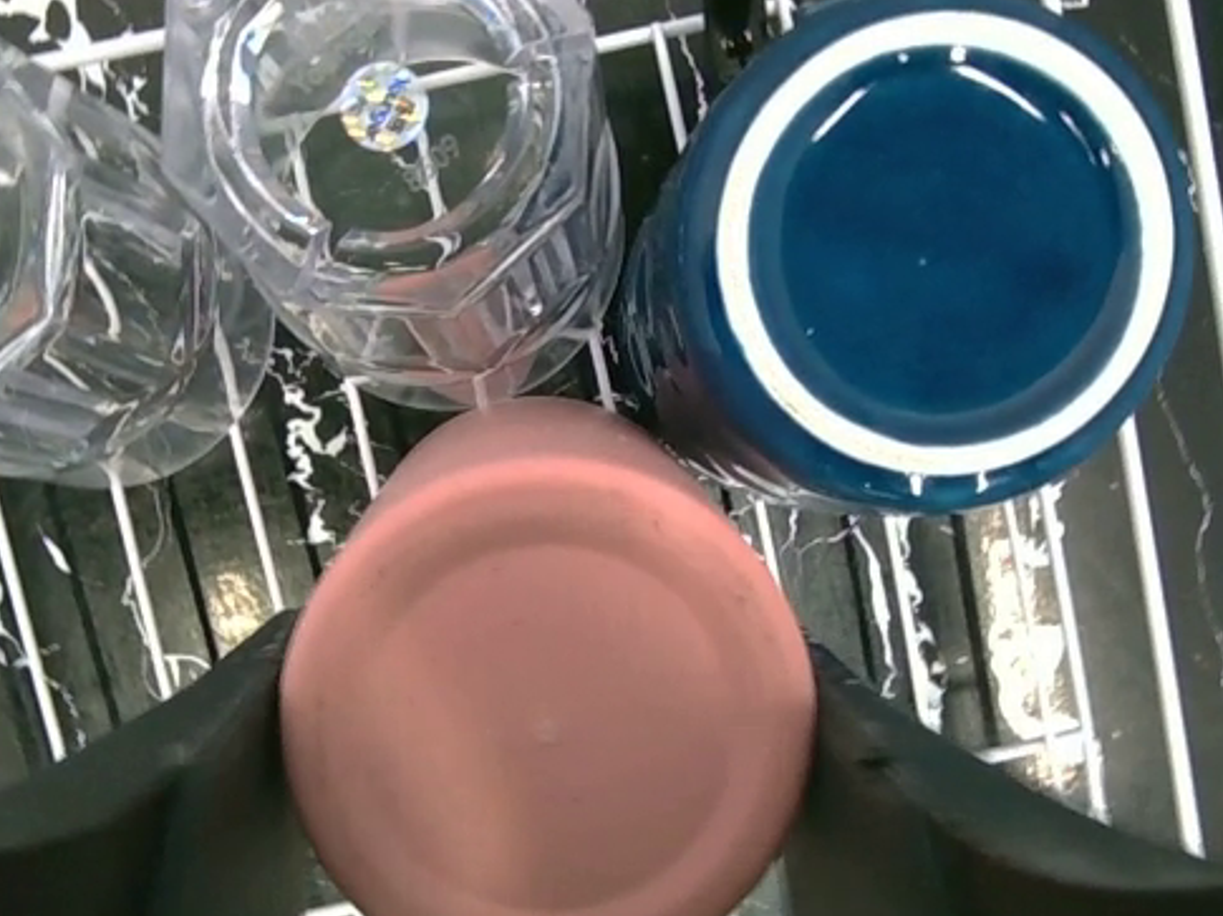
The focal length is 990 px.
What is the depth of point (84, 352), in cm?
15.9
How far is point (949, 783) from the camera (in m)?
0.085
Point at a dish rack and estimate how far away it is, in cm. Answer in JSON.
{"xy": [1067, 743], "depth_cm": 27.4}
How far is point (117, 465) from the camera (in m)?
0.223
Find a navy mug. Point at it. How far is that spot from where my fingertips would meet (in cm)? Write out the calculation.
Where the fingertips would meet: at (558, 641), depth: about 14.9 cm
Navy mug: at (911, 266), depth: about 15.1 cm
Forward = object depth - fingertip depth = 15.1 - 14.9 = 0.2 cm
Right of the fingertips: about 5.5 cm
Down from the fingertips: about -5.8 cm
Total distance = sqrt(forward^2 + right^2 + down^2) = sqrt(0.2^2 + 5.5^2 + (-5.8)^2) = 8.0 cm
